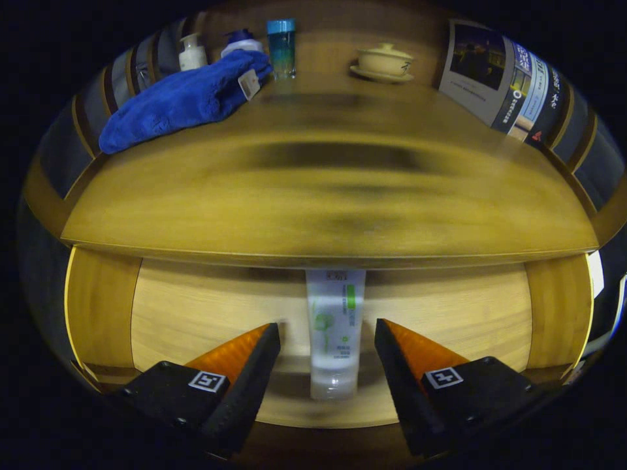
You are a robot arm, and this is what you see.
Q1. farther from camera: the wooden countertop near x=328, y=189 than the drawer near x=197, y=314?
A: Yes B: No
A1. B

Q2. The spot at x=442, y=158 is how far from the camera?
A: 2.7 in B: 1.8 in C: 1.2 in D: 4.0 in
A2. D

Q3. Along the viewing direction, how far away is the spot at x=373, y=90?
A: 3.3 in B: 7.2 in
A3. B

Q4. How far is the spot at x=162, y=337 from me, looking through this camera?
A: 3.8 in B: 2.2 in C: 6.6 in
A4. C

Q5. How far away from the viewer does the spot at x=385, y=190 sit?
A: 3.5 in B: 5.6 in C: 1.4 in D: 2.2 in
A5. A

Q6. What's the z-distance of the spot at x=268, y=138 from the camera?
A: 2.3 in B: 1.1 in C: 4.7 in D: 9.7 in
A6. C

